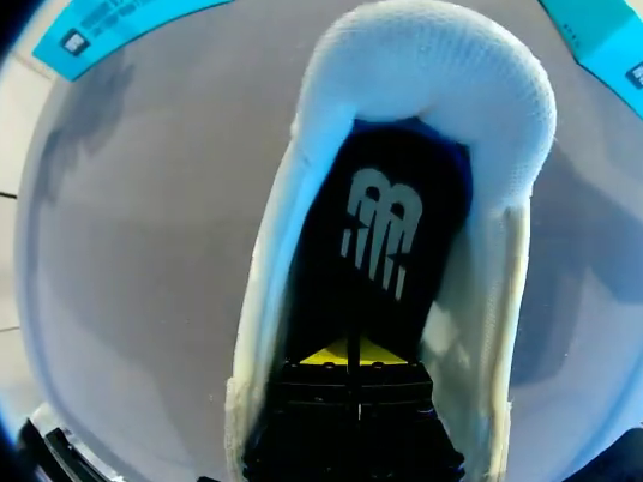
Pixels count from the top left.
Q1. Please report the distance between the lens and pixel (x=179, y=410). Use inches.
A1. 5.8

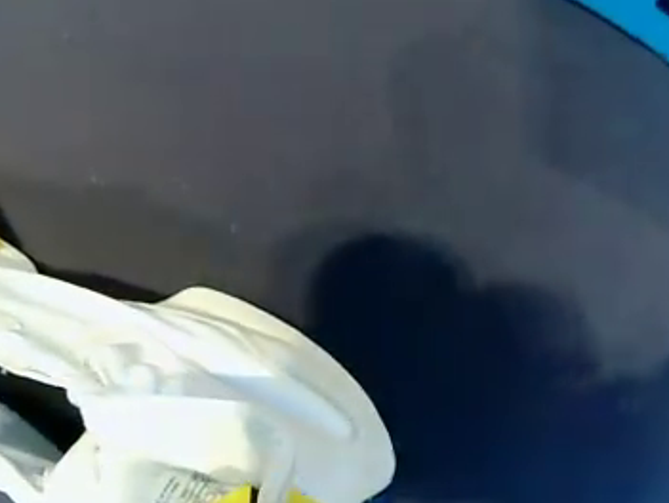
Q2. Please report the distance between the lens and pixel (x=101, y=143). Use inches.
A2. 7.4

